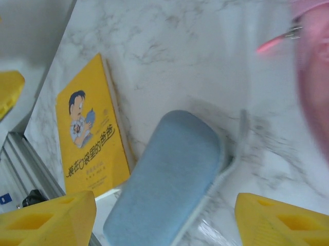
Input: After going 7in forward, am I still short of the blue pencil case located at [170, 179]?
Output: nope
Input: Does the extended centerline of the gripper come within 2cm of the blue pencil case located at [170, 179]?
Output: nope
